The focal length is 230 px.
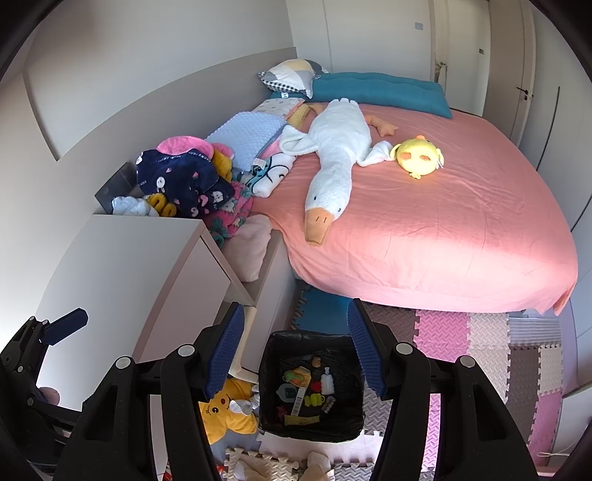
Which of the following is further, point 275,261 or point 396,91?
point 396,91

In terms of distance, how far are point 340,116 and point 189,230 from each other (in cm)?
82.6

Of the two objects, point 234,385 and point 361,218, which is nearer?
point 361,218

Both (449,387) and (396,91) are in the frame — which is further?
(396,91)

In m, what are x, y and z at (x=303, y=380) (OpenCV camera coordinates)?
(0.029, 0.513, 0.783)

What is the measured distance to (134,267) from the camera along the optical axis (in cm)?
31.4

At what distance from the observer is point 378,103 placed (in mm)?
1323

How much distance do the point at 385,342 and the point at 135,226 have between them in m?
0.479

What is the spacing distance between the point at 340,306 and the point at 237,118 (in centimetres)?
100.3

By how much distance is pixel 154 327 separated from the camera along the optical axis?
0.264 meters

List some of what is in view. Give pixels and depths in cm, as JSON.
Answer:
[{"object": "yellow plush", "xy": [225, 414], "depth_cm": 67.8}, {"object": "white bottle", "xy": [326, 383], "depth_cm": 76.0}, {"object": "yellow tube", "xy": [302, 420], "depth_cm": 67.3}]

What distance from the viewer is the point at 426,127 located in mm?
1075

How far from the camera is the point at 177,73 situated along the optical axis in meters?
0.653

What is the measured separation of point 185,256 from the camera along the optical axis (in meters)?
0.326

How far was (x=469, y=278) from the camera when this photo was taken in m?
0.640

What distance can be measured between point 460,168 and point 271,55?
1657 mm

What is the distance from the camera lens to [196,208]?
0.569 metres

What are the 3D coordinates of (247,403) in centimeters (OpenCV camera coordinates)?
(-19.1, 61.3, 73.2)
